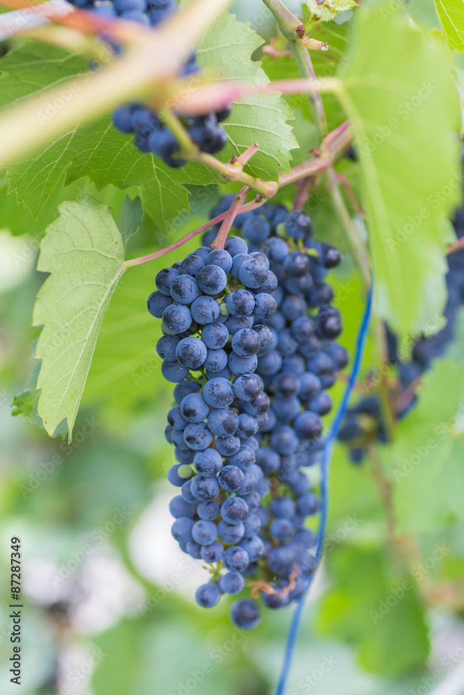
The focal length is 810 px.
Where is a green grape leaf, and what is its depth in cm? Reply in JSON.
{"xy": [73, 304], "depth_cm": 35.4}
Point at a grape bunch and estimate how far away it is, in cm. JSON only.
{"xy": [248, 401], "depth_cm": 36.6}
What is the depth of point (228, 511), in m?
0.366
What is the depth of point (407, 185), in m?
0.304
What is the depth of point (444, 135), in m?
0.296
